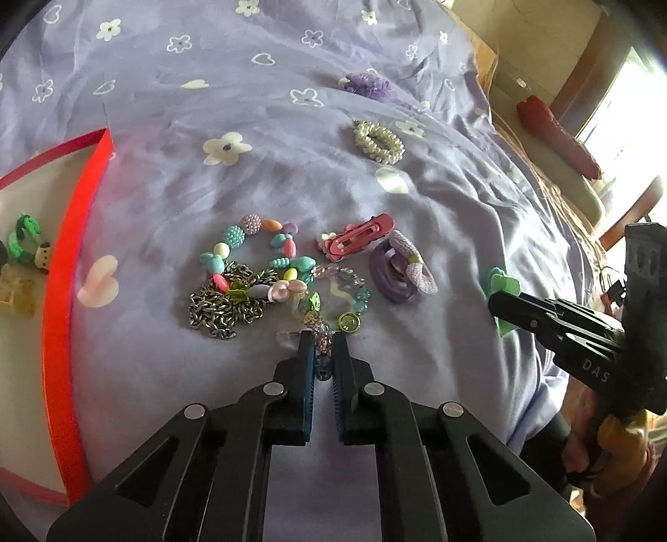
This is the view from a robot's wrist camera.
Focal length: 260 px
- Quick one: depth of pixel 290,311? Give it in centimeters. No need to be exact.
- It's roughly 14cm from the lens.
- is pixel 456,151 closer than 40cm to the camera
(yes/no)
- Yes
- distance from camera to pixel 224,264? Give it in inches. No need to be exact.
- Around 6in.
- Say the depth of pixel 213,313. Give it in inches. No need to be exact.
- Looks like 5in.
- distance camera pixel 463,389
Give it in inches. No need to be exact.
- 5in, roughly.
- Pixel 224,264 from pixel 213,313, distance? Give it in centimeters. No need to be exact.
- Somewhere around 3cm.
